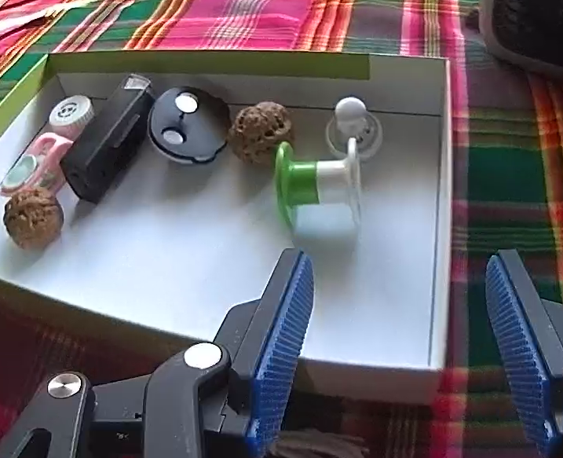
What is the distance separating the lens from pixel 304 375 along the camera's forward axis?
0.462 feet

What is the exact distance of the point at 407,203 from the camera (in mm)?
196

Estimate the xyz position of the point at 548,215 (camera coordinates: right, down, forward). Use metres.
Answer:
(0.110, -0.003, 0.181)

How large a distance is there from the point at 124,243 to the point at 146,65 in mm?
101

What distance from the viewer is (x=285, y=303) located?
10.3 cm

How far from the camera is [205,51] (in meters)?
0.23

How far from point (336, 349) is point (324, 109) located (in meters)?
0.13

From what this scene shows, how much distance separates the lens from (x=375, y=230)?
0.19 meters

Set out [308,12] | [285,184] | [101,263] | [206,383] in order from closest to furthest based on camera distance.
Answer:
[206,383] < [285,184] < [101,263] < [308,12]

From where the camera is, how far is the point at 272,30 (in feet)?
0.99

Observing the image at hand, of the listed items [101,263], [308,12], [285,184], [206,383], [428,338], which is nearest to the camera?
[206,383]

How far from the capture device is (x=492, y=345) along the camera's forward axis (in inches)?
6.09

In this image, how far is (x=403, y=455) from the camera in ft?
0.46

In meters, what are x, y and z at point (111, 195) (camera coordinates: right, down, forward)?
(-0.084, -0.013, 0.228)

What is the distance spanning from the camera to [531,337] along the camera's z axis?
80 millimetres

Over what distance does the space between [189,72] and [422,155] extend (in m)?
0.13

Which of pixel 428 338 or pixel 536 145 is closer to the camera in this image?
pixel 428 338

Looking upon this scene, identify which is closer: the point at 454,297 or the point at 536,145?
the point at 454,297

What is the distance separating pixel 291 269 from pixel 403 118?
0.464ft

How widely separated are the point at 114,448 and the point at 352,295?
0.375 ft

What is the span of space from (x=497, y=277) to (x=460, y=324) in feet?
0.22

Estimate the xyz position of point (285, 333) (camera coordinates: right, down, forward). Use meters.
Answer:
(0.000, 0.021, 0.098)

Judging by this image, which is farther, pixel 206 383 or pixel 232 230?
pixel 232 230
